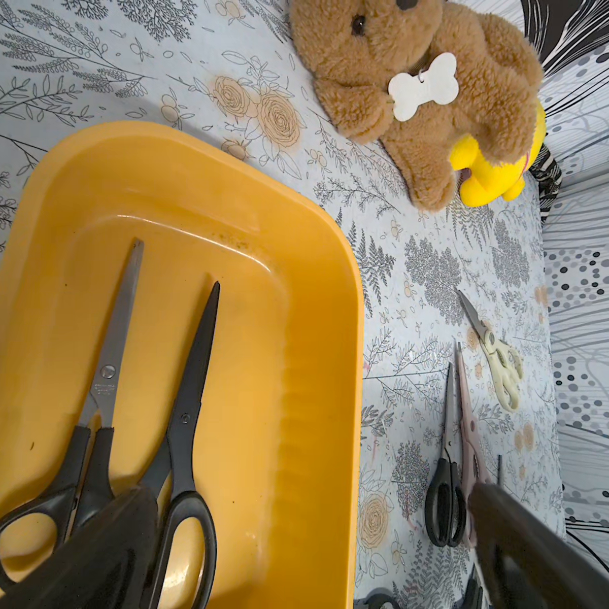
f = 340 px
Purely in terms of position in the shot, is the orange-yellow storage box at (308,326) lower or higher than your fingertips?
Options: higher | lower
higher
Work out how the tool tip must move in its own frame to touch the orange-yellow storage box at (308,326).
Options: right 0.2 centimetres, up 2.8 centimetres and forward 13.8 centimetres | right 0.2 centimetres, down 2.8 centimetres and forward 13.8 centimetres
right 0.2 centimetres, down 2.8 centimetres and forward 13.8 centimetres
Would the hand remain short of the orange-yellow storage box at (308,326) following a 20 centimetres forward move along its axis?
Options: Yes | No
No
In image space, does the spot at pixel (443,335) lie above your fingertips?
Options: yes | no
yes
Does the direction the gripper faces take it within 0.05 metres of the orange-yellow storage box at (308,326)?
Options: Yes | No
Yes
